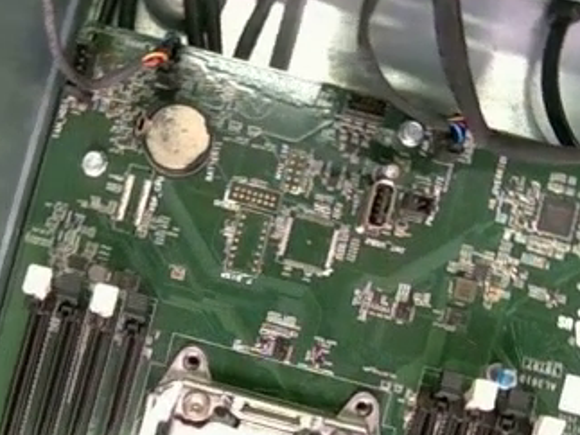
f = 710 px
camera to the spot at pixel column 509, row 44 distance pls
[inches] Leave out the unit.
10.1
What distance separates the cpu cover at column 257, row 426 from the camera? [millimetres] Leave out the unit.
213
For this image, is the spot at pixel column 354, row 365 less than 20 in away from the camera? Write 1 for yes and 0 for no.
1
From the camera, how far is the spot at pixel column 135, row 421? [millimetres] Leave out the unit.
214
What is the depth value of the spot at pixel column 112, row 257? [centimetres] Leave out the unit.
22.1
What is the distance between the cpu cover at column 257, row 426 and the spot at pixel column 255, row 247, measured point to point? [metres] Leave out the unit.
0.056
